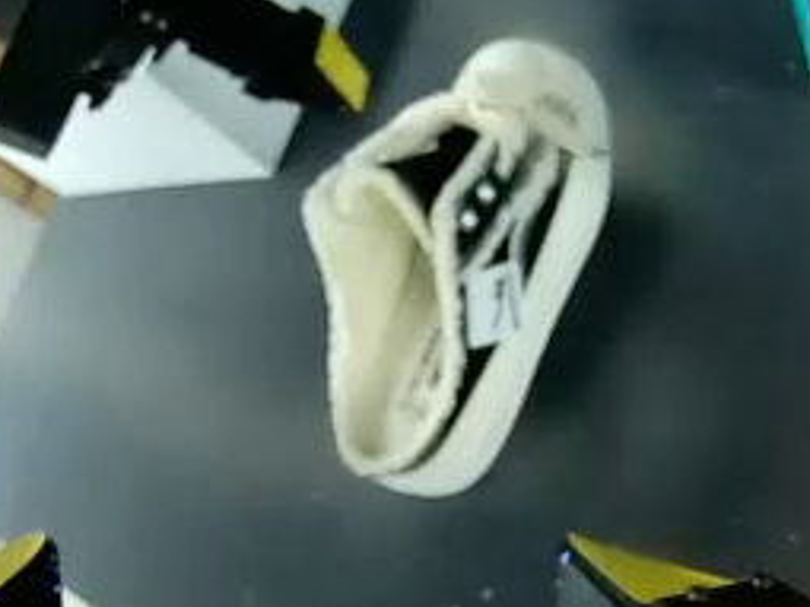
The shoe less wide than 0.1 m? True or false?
False.
